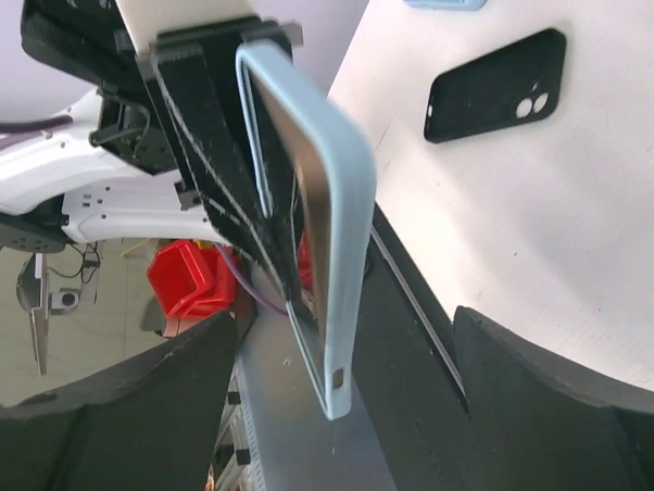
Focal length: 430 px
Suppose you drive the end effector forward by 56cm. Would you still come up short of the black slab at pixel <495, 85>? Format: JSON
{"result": false}

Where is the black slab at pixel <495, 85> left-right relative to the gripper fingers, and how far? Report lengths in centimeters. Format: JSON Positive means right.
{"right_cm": 13.8}

